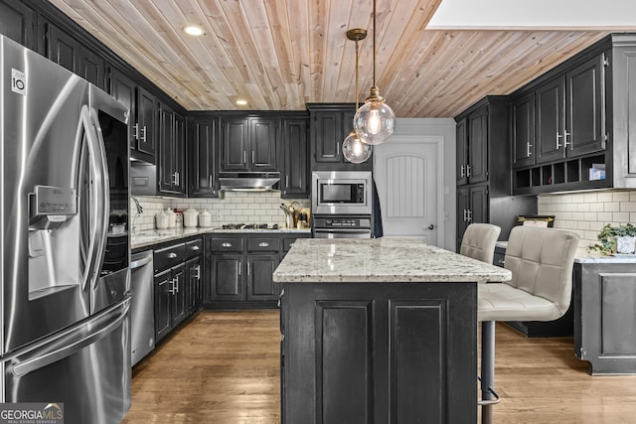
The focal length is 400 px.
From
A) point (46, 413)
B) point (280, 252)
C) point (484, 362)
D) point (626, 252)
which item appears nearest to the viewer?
point (46, 413)

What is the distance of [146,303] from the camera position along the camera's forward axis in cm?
302

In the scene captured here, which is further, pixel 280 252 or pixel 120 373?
pixel 280 252

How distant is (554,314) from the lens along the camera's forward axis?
1.92 meters

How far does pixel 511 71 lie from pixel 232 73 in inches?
99.5

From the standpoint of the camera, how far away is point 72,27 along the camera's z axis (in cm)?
252

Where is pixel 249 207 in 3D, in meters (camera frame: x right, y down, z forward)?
(-0.91, -0.07, 5.31)

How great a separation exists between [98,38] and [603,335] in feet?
13.4

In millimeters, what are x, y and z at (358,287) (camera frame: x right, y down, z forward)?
(162, 304, 1601)

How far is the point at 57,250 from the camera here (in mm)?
1556

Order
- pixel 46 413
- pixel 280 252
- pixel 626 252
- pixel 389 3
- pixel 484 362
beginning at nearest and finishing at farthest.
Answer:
1. pixel 46 413
2. pixel 484 362
3. pixel 389 3
4. pixel 626 252
5. pixel 280 252

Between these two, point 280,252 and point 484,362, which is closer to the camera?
point 484,362

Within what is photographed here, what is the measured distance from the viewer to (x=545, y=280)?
6.63 feet

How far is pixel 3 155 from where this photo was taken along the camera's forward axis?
1.33 m

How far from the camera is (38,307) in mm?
1464

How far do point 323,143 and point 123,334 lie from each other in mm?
3193

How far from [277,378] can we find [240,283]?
2050 millimetres

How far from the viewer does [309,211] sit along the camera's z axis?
5.21 metres

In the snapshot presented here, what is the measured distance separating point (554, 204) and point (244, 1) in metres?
3.54

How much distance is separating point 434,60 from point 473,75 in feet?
2.06

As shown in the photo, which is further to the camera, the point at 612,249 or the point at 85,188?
the point at 612,249

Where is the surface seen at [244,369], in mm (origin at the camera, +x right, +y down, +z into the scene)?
(-525, 1137, 2861)

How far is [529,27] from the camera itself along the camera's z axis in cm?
267
